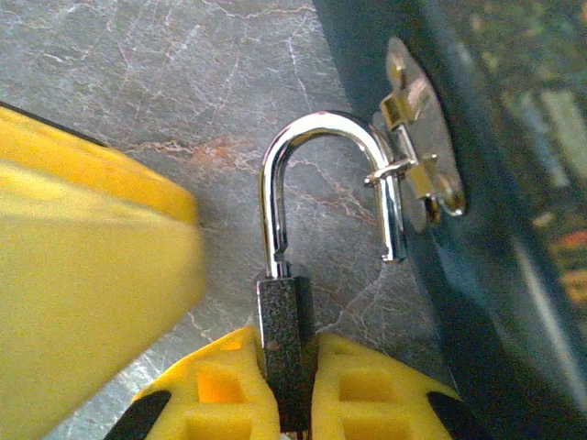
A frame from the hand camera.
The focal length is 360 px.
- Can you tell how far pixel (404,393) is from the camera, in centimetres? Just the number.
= 6.3
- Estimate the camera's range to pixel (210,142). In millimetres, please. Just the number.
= 115
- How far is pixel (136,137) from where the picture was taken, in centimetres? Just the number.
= 11.9
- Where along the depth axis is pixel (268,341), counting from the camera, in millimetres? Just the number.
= 68
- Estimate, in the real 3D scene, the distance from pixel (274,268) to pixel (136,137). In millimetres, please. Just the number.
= 80
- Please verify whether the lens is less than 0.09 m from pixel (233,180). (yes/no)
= No
